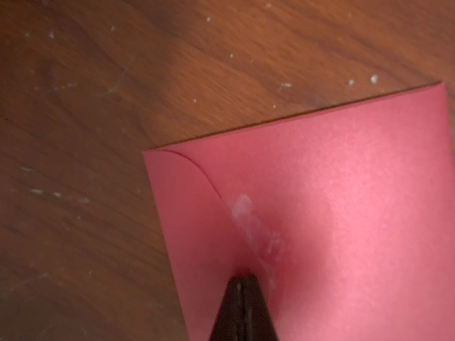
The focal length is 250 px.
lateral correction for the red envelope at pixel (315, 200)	right
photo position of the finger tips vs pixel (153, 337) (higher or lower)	higher
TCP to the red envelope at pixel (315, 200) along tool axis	10 millimeters
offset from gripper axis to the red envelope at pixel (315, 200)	right: 25 millimeters and up: 30 millimeters
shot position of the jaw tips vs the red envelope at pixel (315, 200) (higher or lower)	lower
